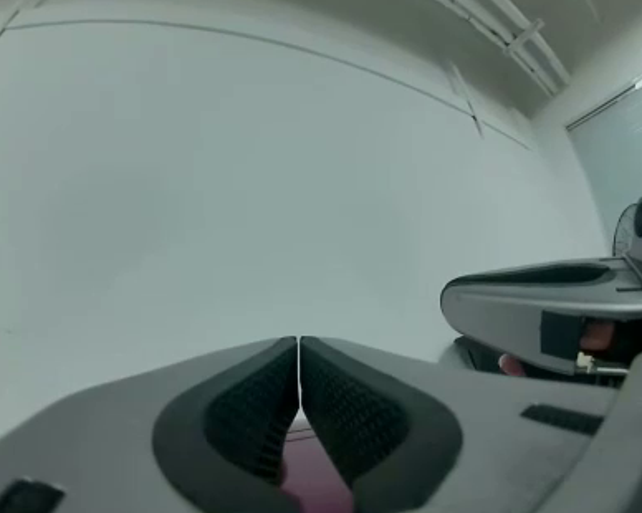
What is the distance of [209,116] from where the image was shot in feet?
2.07

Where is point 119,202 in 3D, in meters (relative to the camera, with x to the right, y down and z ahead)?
(-0.496, -0.118, 0.496)

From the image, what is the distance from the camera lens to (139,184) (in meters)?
0.52

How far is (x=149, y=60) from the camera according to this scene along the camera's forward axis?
1.847 ft

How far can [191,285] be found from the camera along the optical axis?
547mm

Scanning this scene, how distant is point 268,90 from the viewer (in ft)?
2.41

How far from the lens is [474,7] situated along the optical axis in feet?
3.32

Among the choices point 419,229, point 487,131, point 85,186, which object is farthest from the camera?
point 487,131

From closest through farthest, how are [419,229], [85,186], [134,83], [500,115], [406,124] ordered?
1. [85,186]
2. [134,83]
3. [419,229]
4. [406,124]
5. [500,115]

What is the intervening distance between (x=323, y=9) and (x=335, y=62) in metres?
0.58

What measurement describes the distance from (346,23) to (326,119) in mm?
896

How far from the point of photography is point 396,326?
76.1 centimetres

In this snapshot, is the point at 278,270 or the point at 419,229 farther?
the point at 419,229

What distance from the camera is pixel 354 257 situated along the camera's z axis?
29.41 inches

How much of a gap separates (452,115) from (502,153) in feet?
1.66

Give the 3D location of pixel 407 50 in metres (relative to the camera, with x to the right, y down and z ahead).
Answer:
(0.606, -1.318, 1.266)

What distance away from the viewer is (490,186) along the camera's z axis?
1199 mm

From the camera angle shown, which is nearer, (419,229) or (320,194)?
(320,194)

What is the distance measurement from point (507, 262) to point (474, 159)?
22.13 inches

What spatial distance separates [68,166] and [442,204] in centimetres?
128.2

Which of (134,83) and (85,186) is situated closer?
(85,186)

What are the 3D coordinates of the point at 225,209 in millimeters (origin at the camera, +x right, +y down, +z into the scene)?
(-248, -119, 612)

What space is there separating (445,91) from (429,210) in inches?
37.75
